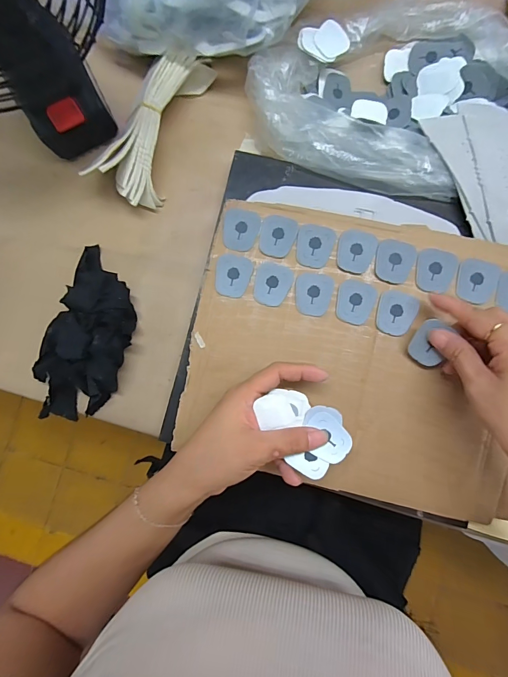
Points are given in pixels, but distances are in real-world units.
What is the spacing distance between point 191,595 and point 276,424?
0.129 meters

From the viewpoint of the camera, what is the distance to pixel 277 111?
1.123 ft

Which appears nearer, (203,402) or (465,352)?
(465,352)

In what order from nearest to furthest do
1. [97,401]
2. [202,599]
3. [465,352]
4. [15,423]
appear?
[202,599], [465,352], [97,401], [15,423]

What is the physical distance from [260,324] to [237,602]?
8.33 inches

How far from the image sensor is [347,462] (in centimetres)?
32.4

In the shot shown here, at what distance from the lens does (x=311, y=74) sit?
0.367 metres

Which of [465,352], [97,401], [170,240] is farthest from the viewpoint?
[170,240]

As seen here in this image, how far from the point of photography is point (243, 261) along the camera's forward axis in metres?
0.330

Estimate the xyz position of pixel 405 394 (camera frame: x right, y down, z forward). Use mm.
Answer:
(137, 51, 318)

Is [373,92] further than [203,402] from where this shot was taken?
Yes

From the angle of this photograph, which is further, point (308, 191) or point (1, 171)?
point (1, 171)

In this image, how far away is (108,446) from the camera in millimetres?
1107

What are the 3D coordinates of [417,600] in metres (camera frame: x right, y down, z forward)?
(0.484, 0.776, 1.043)

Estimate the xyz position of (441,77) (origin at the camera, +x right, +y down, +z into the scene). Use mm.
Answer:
(194, -271, 365)

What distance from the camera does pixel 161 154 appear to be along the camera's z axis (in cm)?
39.1

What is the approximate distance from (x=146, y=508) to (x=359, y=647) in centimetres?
16.4

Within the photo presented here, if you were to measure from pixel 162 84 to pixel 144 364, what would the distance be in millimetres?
289

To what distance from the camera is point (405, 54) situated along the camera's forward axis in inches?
14.82

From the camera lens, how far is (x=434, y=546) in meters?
1.058

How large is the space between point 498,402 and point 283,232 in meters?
0.217

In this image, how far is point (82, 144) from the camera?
1.261 feet

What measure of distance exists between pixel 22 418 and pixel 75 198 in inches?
38.74
